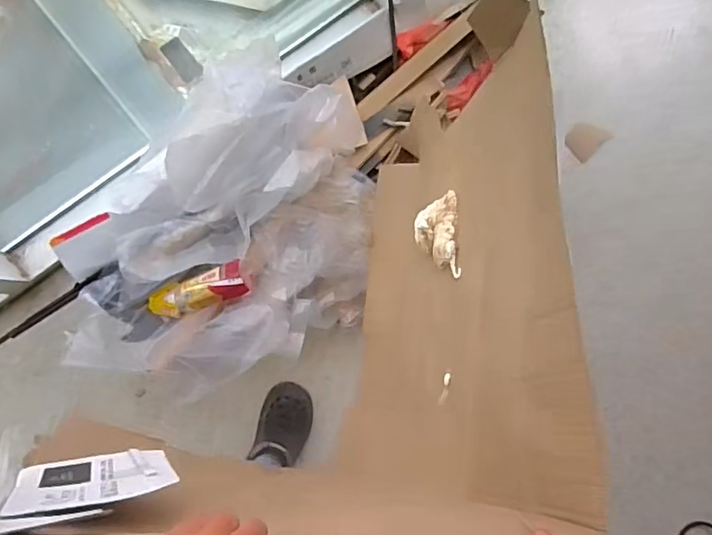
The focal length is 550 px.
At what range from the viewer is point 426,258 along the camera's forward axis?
102.4cm

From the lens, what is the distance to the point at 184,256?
3.782ft

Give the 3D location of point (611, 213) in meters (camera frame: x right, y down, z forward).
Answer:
(0.674, -0.142, 1.459)

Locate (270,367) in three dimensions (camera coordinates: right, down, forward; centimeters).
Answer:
(-20.2, 23.4, 129.9)

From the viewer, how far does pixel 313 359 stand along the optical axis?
1.339 meters

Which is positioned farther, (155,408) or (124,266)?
(155,408)

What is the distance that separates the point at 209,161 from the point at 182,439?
2.075ft

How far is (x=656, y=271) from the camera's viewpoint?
153.6 centimetres

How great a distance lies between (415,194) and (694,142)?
0.951 metres

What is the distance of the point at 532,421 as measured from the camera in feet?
2.046

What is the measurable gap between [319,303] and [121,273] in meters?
0.412

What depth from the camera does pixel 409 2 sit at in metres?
1.263

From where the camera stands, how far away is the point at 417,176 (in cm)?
121.3

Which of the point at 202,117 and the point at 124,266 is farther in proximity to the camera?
the point at 124,266

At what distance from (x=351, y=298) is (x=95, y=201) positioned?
573 mm

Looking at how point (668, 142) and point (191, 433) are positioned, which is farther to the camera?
point (668, 142)

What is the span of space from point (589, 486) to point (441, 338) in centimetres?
40.3

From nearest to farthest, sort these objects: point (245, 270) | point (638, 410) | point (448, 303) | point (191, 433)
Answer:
point (448, 303) → point (245, 270) → point (191, 433) → point (638, 410)

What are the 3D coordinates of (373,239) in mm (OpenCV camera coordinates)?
(39, -62, 1223)

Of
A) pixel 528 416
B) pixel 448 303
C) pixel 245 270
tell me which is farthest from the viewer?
pixel 245 270

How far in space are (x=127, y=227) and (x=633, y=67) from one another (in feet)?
4.407

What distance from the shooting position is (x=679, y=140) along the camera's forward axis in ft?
5.192

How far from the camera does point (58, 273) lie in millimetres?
1213
